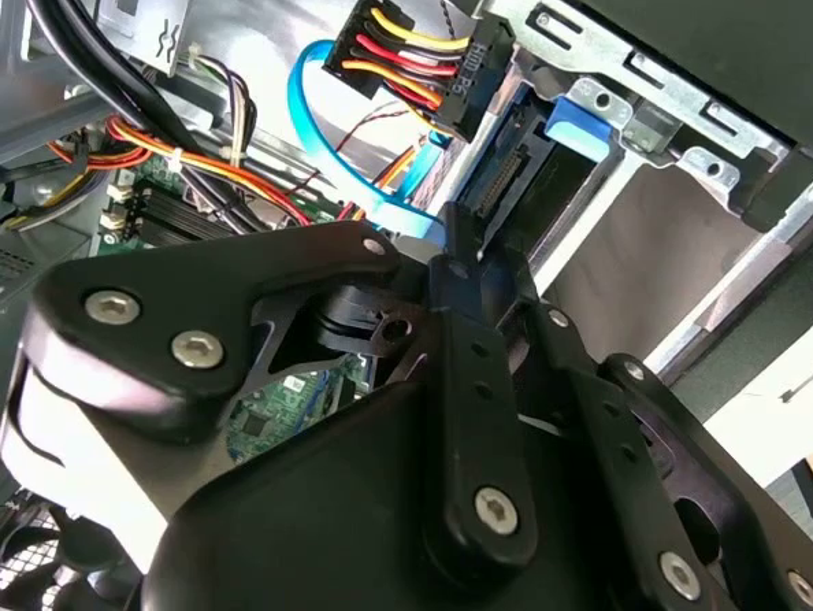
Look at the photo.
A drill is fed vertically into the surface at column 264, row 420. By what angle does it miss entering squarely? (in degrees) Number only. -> 2
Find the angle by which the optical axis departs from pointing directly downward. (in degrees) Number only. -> 34
